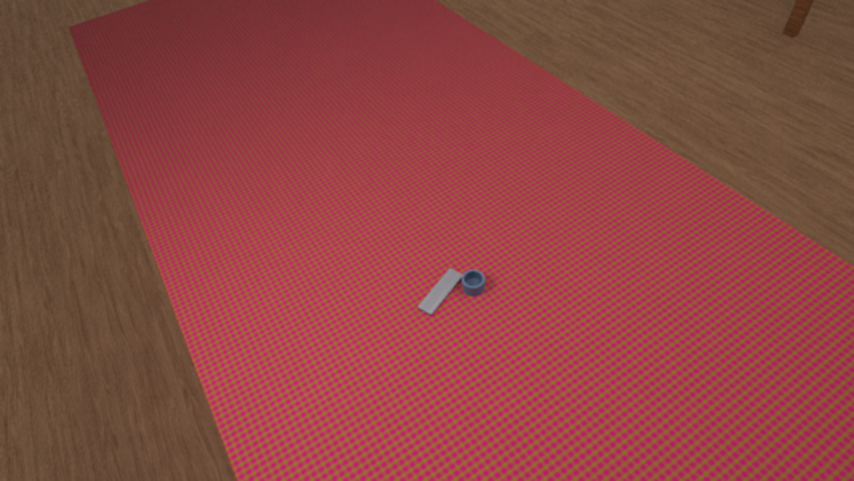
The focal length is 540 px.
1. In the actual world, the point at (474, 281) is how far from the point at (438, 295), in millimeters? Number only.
54
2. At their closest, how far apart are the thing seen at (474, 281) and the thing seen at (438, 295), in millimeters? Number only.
6
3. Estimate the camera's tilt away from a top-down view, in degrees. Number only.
41
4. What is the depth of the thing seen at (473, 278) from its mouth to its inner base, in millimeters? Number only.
15
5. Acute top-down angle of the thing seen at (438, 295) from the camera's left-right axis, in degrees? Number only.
54
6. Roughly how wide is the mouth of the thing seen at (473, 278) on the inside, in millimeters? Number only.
25
